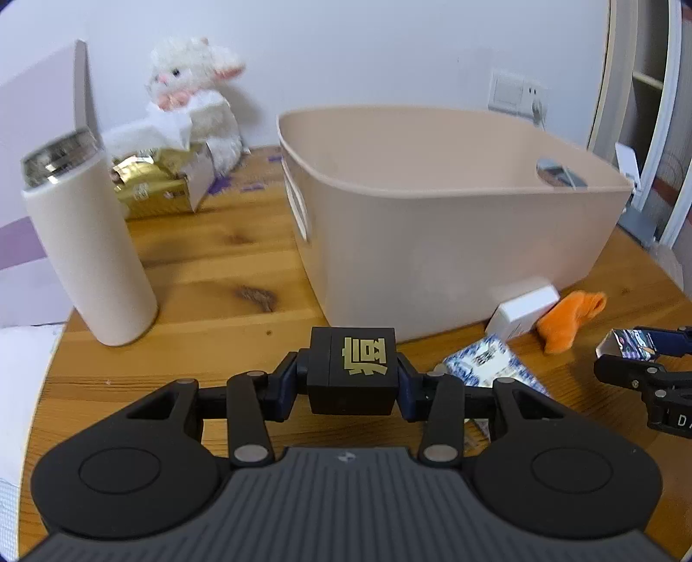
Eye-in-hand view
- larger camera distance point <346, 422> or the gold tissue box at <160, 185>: The gold tissue box at <160, 185>.
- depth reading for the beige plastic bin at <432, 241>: 140 mm.
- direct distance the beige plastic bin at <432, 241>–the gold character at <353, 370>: 66 mm.
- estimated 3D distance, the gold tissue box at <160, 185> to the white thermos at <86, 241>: 197 mm.
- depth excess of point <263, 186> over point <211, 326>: 173 mm.
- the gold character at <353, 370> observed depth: 121 mm.
